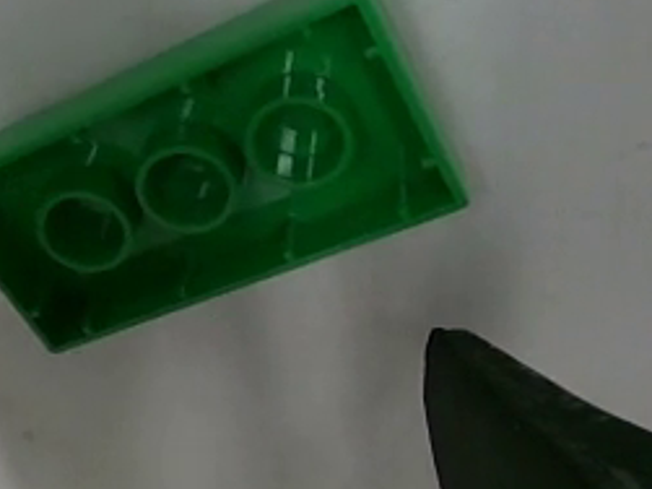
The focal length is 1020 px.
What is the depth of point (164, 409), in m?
0.170
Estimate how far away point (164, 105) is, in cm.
12.6
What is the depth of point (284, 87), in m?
0.120
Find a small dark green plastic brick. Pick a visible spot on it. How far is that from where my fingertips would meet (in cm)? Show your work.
Where the fingertips would meet: at (151, 354), depth ≈ 14.9 cm
Small dark green plastic brick: at (274, 144), depth ≈ 12.6 cm
Ahead = object depth − fingertip depth = 12.6 − 14.9 = -2.3 cm
Right of the fingertips ≈ 1.6 cm
Down from the fingertips ≈ -2.8 cm
Total distance = √(ahead² + right² + down²) = √((-2.3)² + 1.6² + (-2.8)²) = 4.0 cm
